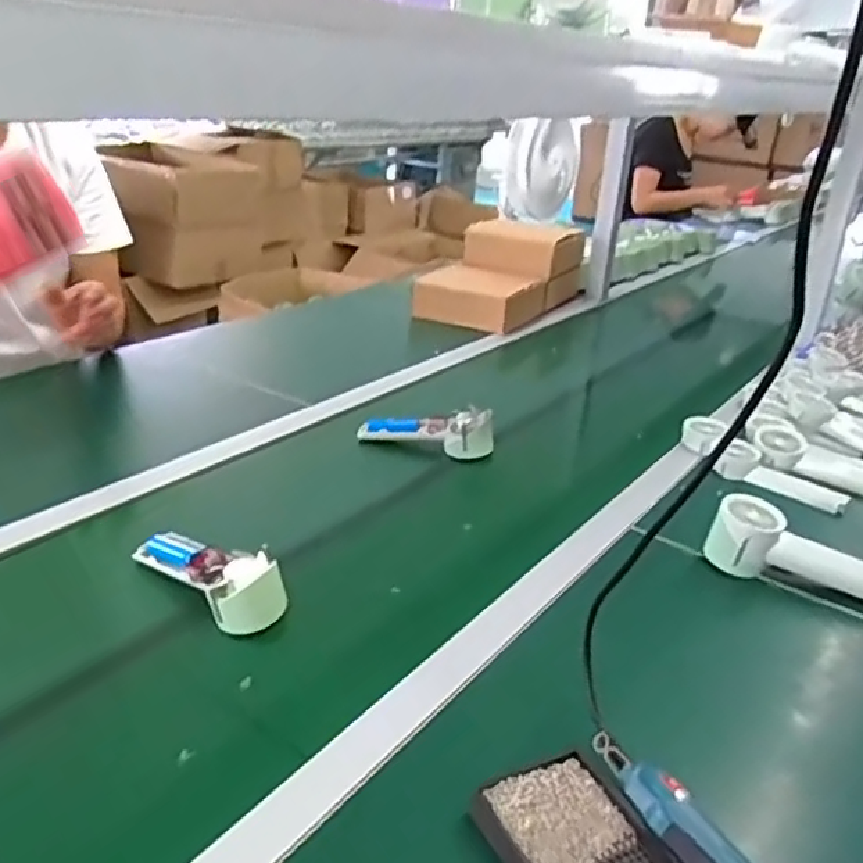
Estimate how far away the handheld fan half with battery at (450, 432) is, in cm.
104.2
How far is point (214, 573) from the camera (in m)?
0.71
